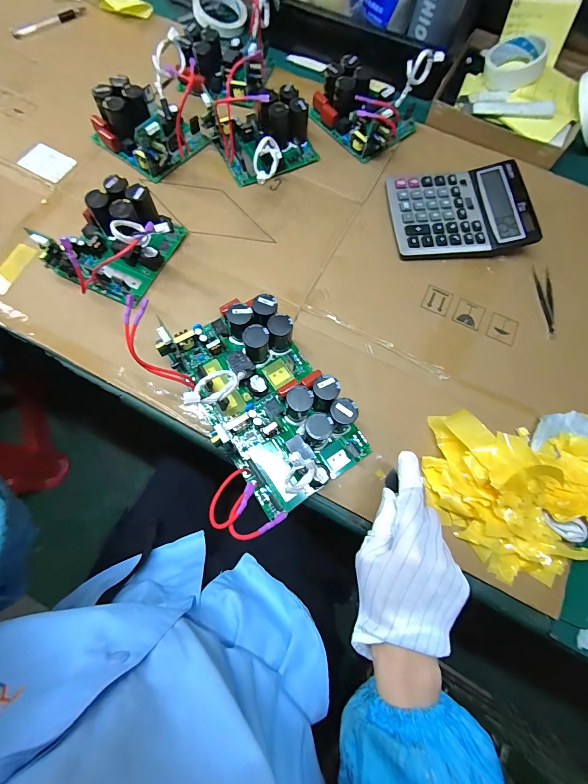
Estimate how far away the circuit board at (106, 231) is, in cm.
43.3
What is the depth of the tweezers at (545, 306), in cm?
46.4
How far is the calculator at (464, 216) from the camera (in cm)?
48.8
